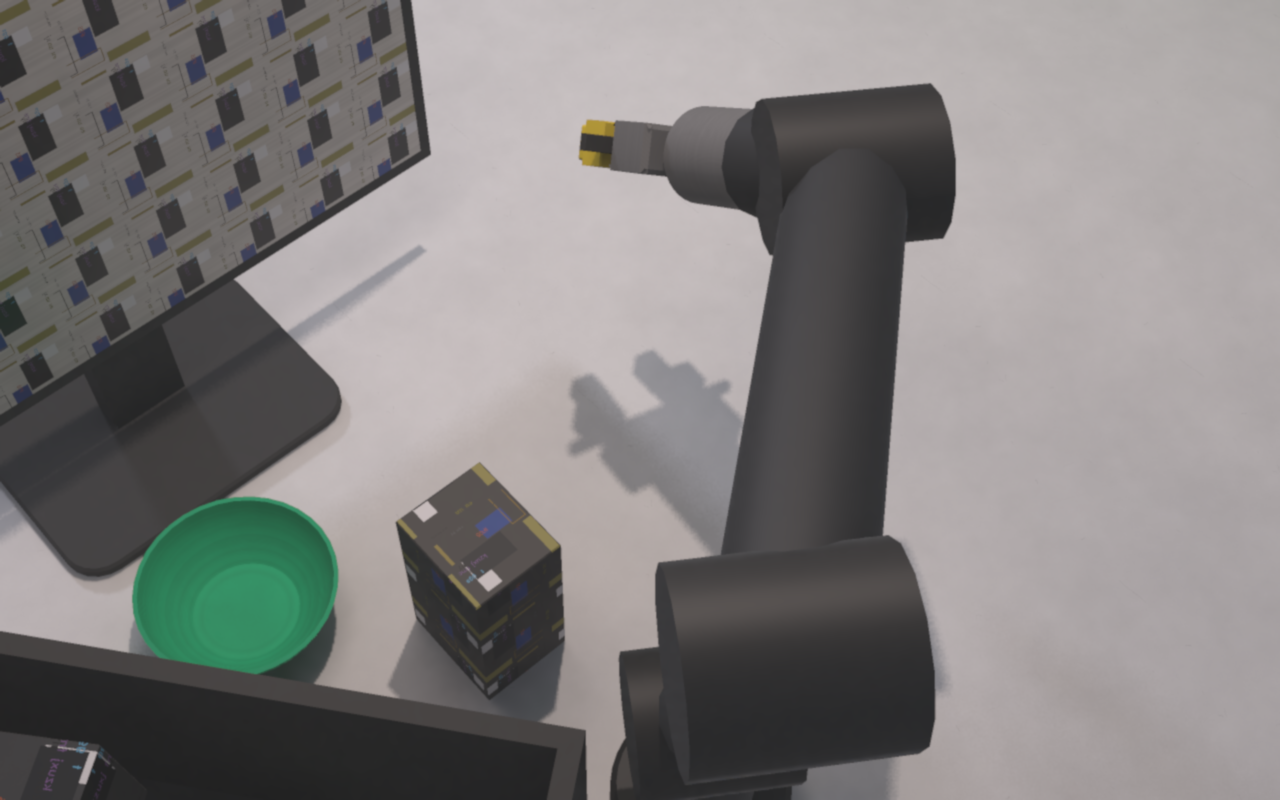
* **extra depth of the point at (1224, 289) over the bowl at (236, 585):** 161 millimetres
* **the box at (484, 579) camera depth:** 937 millimetres
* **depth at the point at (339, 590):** 1076 millimetres
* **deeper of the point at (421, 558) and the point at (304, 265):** The point at (304, 265)
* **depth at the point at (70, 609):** 1065 millimetres
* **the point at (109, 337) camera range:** 1048 millimetres
